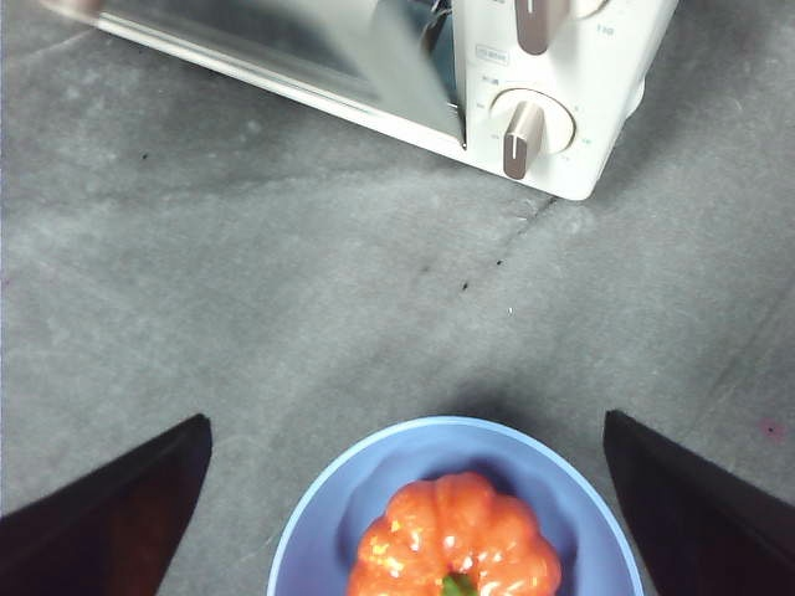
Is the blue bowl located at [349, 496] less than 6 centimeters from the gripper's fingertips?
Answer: Nope
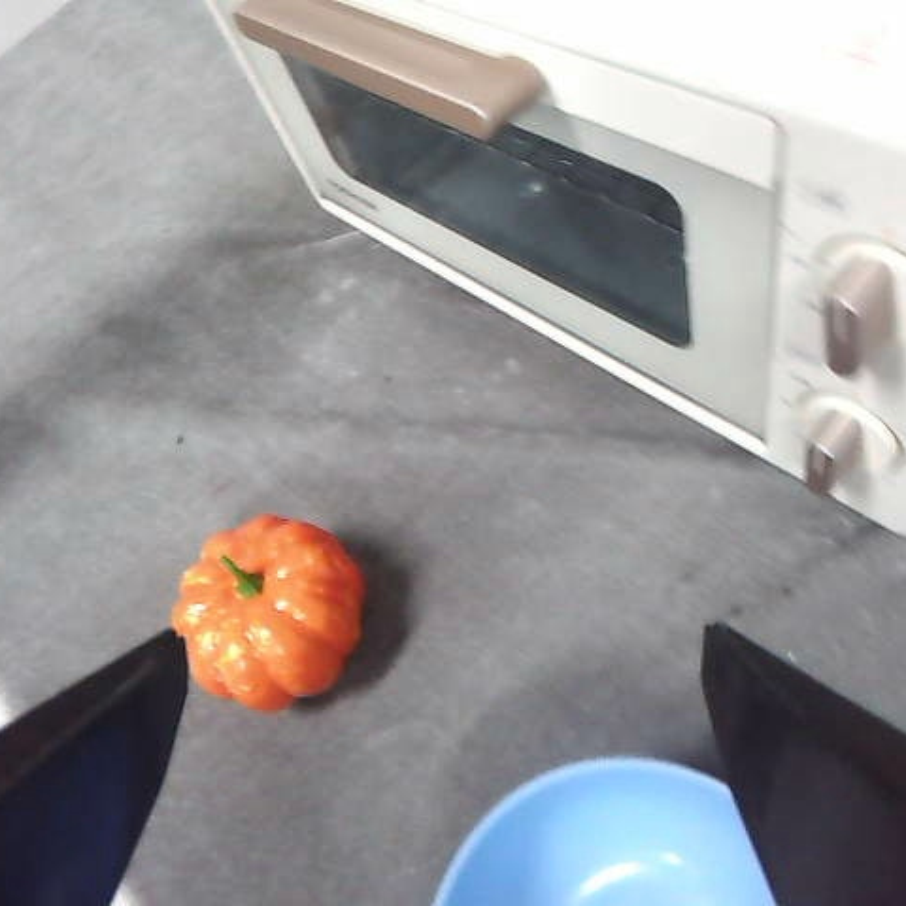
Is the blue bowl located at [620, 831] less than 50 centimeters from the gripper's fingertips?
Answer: Yep
